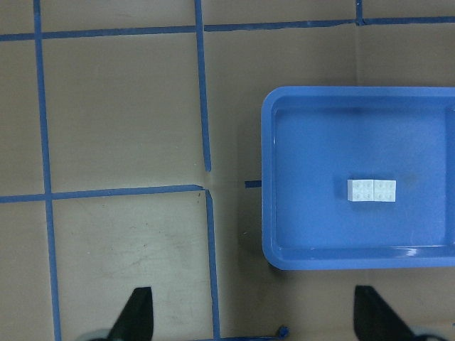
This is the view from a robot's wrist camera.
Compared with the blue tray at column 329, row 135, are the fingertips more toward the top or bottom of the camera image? Bottom.
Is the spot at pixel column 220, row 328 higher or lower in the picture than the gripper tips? Lower.
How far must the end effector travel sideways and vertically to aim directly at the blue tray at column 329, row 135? Right 13.9 centimeters, up 7.4 centimeters.
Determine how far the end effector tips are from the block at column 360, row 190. 37.9 centimeters.
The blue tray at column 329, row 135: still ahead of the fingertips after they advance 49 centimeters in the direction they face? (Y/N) N.
